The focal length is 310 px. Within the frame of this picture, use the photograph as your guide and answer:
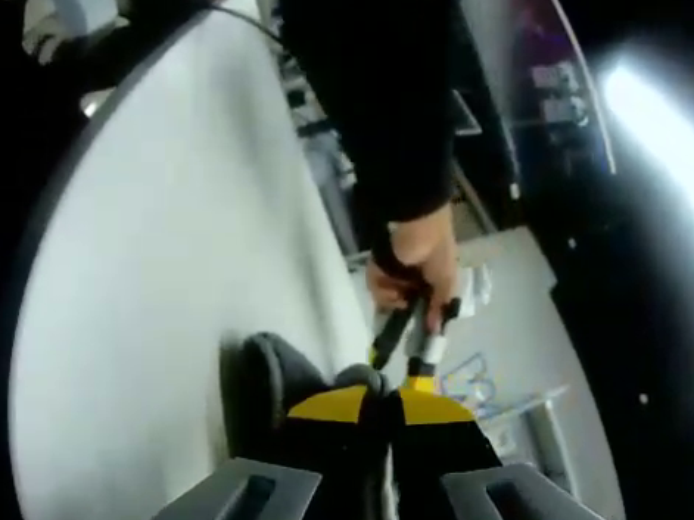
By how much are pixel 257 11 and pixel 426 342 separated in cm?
53.2

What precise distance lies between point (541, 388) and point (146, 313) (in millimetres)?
3413

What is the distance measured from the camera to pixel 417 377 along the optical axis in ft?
1.035

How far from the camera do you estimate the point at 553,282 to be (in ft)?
9.590

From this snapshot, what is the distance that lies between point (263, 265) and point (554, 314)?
3477mm

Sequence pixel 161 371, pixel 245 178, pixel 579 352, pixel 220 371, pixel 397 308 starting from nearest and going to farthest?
pixel 161 371 < pixel 220 371 < pixel 245 178 < pixel 397 308 < pixel 579 352

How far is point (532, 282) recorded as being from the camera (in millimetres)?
2986

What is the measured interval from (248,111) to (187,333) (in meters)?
0.237

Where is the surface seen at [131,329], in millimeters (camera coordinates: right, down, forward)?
(-64, 21, 76)

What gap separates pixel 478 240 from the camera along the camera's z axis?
10.906 feet

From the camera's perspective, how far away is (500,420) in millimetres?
2062

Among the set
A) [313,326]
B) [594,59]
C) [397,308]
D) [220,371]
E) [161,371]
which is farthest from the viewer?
[594,59]

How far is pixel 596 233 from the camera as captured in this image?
7.509ft

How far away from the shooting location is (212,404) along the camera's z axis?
10.4 centimetres

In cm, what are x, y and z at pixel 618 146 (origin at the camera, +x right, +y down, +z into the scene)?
(229.2, -95.5, 177.6)

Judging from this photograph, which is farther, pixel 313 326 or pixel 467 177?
pixel 467 177

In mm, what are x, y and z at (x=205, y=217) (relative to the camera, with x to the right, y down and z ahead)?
(-71, -21, 145)

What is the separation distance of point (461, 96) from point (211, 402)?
0.780 m

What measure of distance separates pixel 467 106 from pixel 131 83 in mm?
733

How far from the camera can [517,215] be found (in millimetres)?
3474

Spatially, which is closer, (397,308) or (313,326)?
(313,326)

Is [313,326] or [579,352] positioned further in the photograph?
[579,352]

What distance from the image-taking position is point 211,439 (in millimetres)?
93
